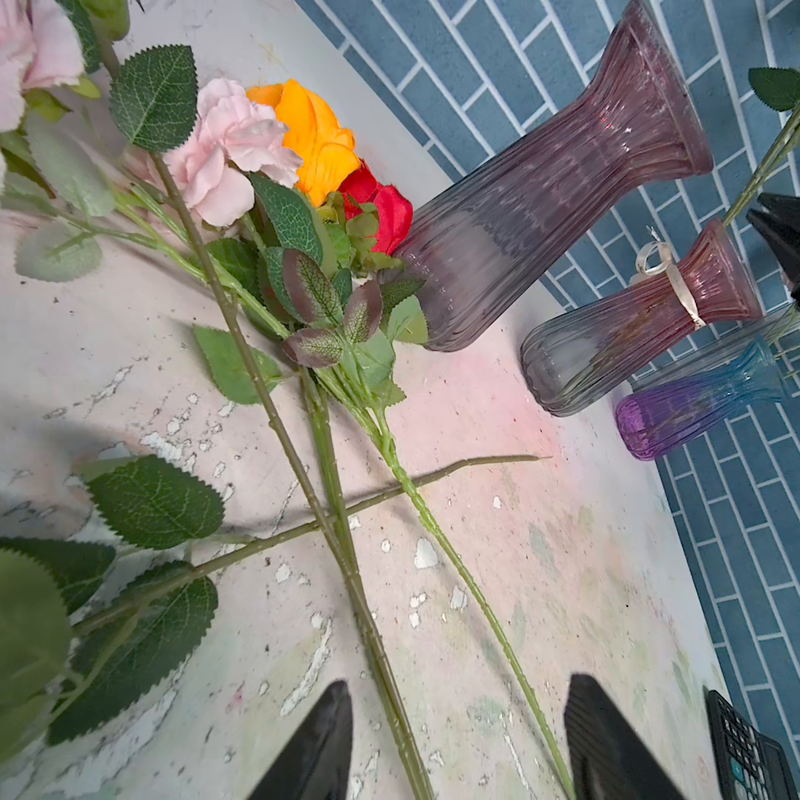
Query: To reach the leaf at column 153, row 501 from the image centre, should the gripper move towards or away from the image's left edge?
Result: towards
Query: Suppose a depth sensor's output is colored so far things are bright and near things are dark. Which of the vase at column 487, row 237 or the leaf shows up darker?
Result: the leaf
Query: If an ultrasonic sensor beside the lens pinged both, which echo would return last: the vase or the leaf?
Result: the vase
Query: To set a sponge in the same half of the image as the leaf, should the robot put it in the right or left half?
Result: left
